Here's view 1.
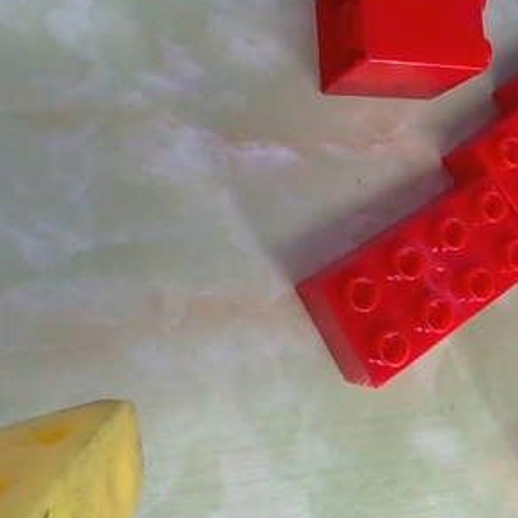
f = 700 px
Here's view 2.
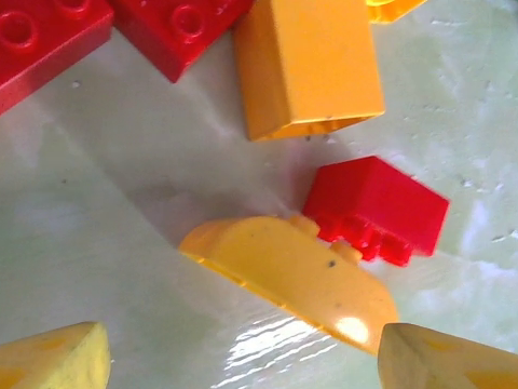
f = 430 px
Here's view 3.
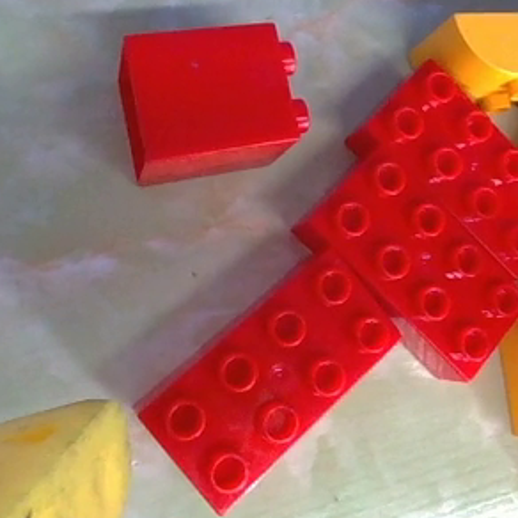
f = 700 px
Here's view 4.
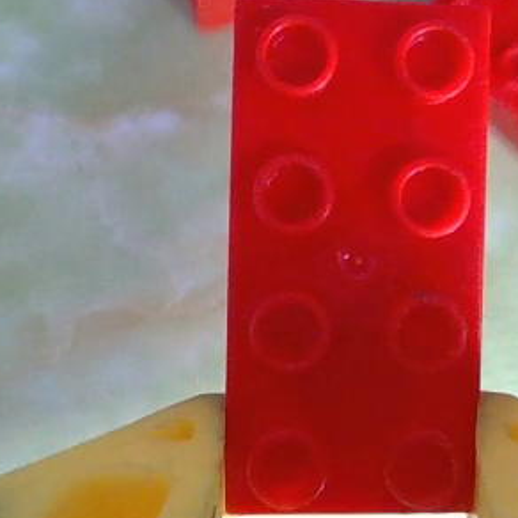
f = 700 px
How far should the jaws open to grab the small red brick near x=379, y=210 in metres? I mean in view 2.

0.027

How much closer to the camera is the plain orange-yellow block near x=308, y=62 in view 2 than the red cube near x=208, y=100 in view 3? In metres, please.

0.052

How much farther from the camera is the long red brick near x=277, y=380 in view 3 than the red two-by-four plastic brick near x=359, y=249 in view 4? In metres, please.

0.090

